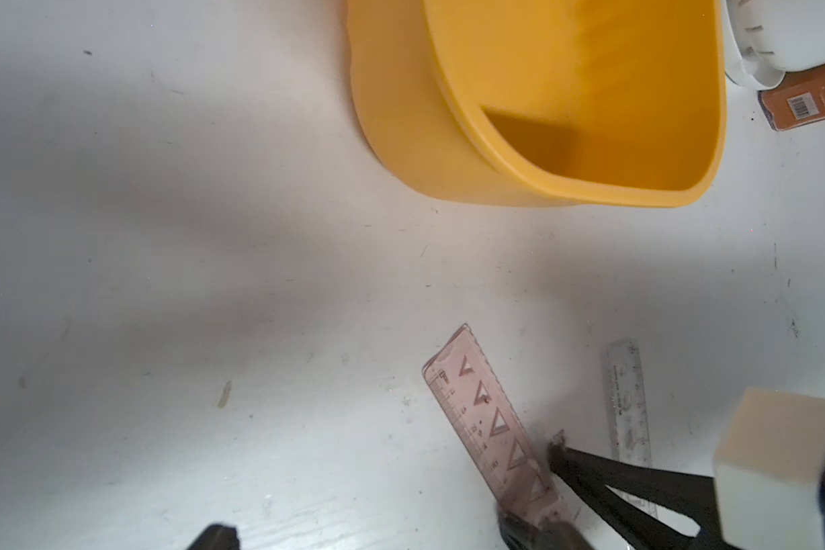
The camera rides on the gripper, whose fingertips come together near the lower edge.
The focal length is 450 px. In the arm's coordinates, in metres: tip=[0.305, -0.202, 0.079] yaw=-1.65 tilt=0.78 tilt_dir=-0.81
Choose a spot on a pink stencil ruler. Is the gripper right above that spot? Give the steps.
Pink stencil ruler: at (463, 381)
Going straight down, the gripper lands at: (279, 460)
Gap right in the image ≈ 0.081 m
Gap up in the image ≈ 0.019 m
Image right, in the arm's axes = (cos(yaw), sin(yaw)) = (cos(-1.65), sin(-1.65)) = (-0.079, -0.997)
Image up, in the arm's axes = (-sin(yaw), cos(yaw)) = (0.997, -0.079)
Move = gap right × image right + gap up × image up = 0.081 × (-0.079, -0.997) + 0.019 × (0.997, -0.079) = (0.013, -0.082) m
Goal = tip + move = (0.305, -0.202) + (0.013, -0.082) = (0.318, -0.284) m
Length of the move = √(0.013² + (-0.082)²) = 0.083 m
Lined up (within 0.02 m)? 0.083 ≥ 0.02, so no
